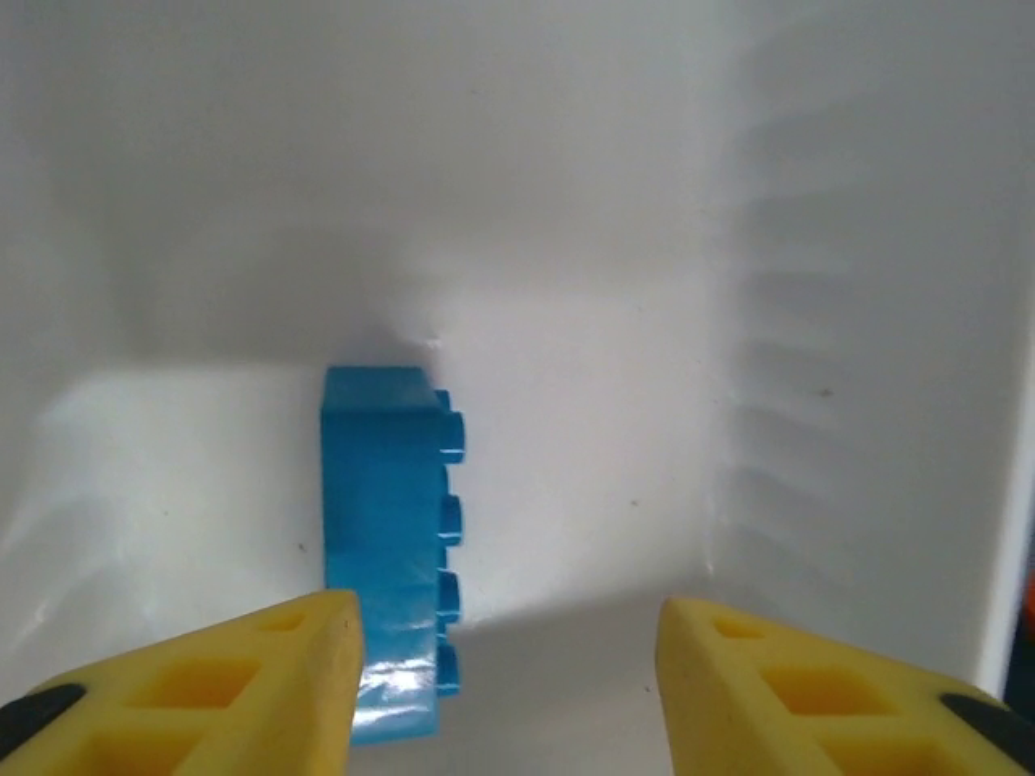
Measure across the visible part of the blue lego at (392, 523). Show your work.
Real span ≈ 6.9 cm
Edge pixels: (392, 366), (392, 739)
Apparent span = 739 − 366 = 373 px
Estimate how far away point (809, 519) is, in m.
0.133
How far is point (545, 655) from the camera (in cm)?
16.2
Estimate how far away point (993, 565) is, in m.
0.097
